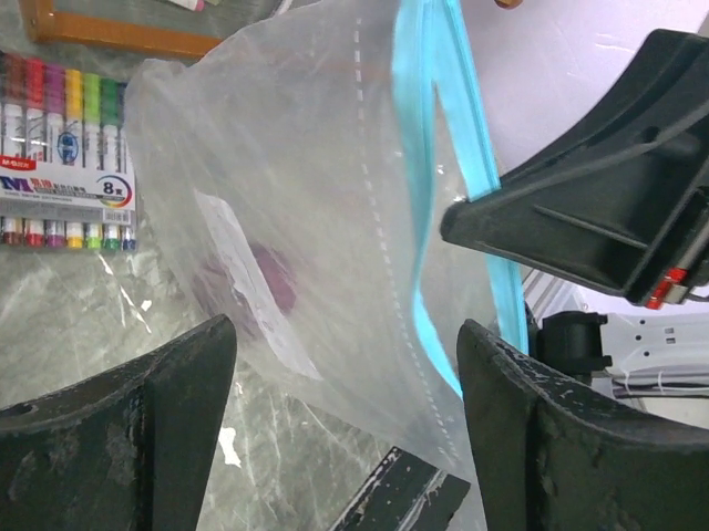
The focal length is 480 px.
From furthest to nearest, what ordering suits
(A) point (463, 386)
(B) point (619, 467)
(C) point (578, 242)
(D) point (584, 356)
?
(D) point (584, 356) → (C) point (578, 242) → (A) point (463, 386) → (B) point (619, 467)

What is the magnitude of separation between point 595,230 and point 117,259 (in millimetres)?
330

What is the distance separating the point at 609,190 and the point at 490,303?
0.069 metres

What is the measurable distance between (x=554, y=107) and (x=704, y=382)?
49.0cm

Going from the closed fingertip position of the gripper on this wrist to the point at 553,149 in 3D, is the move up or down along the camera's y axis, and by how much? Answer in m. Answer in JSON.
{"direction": "up", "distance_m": 0.066}

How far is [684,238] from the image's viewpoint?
0.584 ft

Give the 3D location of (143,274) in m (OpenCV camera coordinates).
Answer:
(-0.166, 0.007, 0.377)

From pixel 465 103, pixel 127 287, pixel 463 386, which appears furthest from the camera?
pixel 127 287

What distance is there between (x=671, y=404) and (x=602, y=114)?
0.824 meters

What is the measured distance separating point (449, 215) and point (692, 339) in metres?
0.436

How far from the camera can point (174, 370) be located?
103 millimetres

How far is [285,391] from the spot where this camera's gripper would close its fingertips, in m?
0.302

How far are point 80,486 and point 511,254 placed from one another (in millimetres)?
168

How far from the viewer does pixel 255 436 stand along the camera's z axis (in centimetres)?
40.6

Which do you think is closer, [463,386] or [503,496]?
[503,496]

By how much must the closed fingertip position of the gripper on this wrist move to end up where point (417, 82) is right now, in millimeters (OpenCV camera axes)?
(23, -77, 4)

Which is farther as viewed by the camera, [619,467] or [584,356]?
[584,356]

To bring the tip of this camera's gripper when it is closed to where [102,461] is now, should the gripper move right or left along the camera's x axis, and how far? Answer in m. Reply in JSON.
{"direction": "left", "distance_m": 0.037}

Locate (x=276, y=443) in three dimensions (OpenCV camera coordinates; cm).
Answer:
(-6.8, 15.5, 41.7)

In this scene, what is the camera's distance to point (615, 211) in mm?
190

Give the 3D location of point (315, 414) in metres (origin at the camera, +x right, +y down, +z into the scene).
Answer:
(-0.037, 0.140, 0.448)

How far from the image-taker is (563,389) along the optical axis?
0.088 m

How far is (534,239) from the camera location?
0.638 feet

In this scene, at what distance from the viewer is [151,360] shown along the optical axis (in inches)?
4.10

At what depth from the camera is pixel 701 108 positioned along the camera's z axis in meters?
0.160

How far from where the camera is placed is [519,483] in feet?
0.291

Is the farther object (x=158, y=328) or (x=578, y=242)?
(x=158, y=328)
